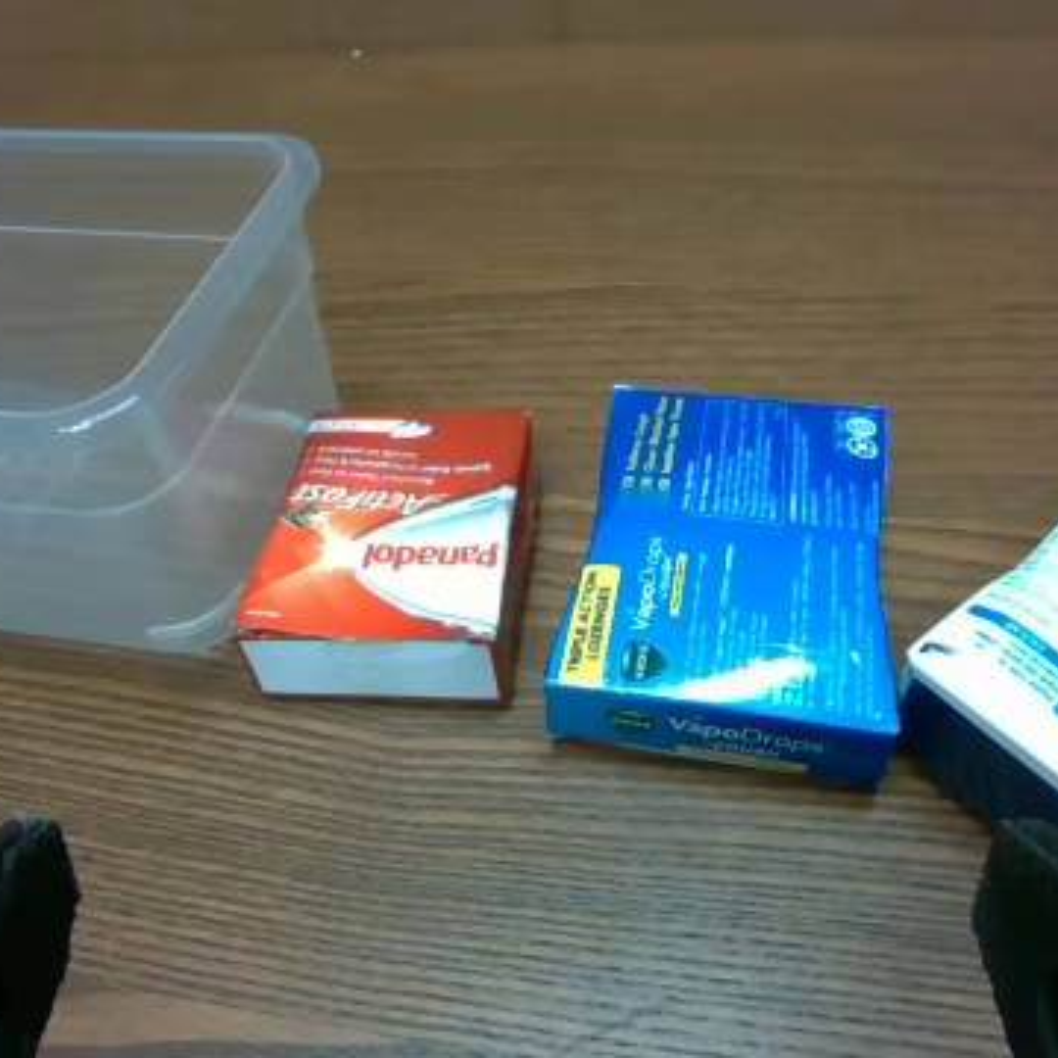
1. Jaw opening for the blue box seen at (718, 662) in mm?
73 mm
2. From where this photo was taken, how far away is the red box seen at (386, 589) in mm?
246 mm
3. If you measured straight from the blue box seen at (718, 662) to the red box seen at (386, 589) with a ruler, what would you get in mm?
85 mm
